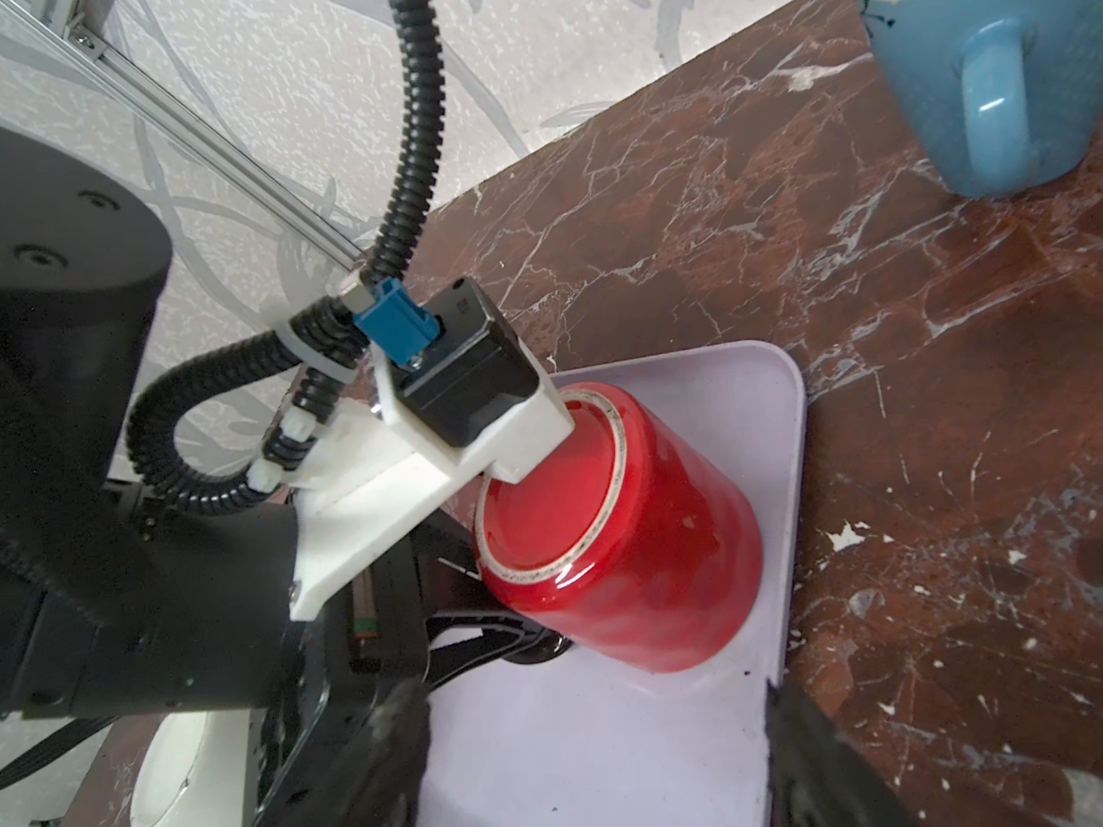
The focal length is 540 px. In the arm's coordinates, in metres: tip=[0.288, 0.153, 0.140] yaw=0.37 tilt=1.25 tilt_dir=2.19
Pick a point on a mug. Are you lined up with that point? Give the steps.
Mug: at (640, 548)
Going straight down, the gripper lands at: (826, 785)
Gap right in the image ≈ -0.015 m
Gap up in the image ≈ 0.050 m
Image right, in the arm's axes = (cos(yaw), sin(yaw)) = (cos(0.37), sin(0.37)) = (0.932, 0.362)
Image up, in the arm's axes = (-sin(yaw), cos(yaw)) = (-0.362, 0.932)
Move = gap right × image right + gap up × image up = -0.015 × (0.932, 0.362) + 0.050 × (-0.362, 0.932) = (-0.032, 0.041) m
Target = tip + move = (0.288, 0.153) + (-0.032, 0.041) = (0.256, 0.194) m
Distance to move = √((-0.032)² + 0.041²) = 0.052 m
Lined up (within 0.02 m)? 0.052 ≥ 0.02, so no
